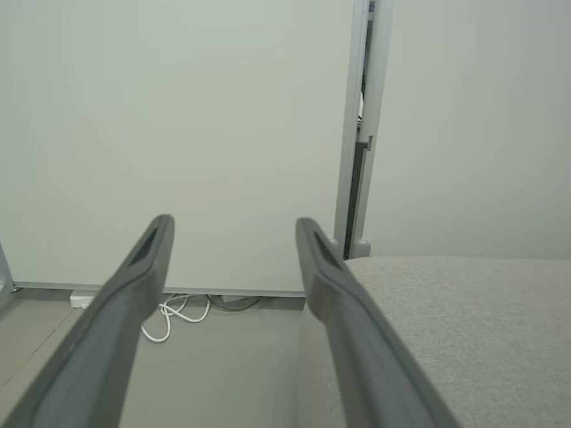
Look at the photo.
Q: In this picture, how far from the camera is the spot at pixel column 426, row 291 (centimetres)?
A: 42.6 cm from the camera.
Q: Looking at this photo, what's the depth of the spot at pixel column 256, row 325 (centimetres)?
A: Roughly 85.9 cm.
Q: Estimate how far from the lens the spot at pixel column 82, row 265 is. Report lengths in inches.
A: 32.3 in.
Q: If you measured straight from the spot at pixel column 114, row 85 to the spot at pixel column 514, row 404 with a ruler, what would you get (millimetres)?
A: About 823 mm apart.
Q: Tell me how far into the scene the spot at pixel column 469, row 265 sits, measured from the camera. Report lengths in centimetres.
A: 49.7 cm, roughly.
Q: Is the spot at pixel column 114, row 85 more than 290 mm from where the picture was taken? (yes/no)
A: yes
